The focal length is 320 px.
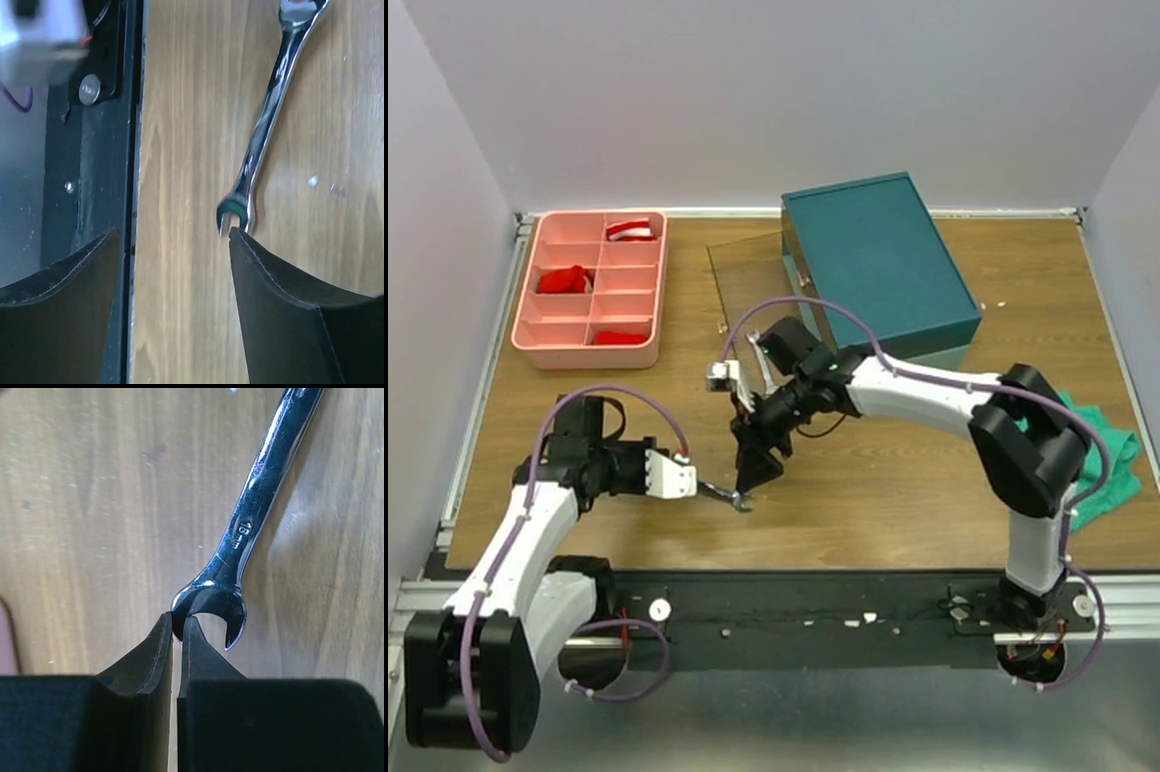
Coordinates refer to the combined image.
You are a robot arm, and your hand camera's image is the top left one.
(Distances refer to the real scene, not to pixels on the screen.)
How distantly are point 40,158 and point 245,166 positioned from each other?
0.252 meters

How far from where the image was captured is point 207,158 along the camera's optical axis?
24.3 centimetres

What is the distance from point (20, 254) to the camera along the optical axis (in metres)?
0.370

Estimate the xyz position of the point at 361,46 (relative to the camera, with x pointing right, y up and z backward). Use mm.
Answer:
(102, 88, -189)

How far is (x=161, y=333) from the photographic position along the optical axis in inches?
10.19

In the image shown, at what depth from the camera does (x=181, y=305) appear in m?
0.250

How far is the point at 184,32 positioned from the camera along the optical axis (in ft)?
0.851

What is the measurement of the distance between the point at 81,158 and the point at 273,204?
20.3 cm

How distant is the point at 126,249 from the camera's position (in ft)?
0.942

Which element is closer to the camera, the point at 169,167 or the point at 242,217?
the point at 242,217

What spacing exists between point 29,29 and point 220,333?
21.9 cm

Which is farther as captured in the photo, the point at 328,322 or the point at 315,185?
the point at 315,185

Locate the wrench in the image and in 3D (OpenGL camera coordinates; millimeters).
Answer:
(264, 136), at (49, 37, -211)

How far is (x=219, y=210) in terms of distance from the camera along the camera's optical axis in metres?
0.235

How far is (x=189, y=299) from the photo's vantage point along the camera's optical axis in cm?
24.6

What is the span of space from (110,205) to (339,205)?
0.198 meters

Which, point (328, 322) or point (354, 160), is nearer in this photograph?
point (328, 322)

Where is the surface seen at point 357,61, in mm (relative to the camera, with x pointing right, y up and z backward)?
(100, 79, -190)
